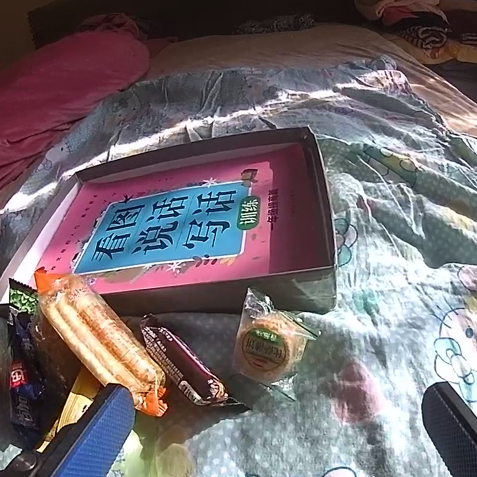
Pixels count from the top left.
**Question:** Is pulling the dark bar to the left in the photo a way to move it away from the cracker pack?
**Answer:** no

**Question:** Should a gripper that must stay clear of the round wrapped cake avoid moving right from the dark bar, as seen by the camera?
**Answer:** yes

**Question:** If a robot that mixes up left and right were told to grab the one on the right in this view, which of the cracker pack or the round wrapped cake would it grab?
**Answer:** the cracker pack

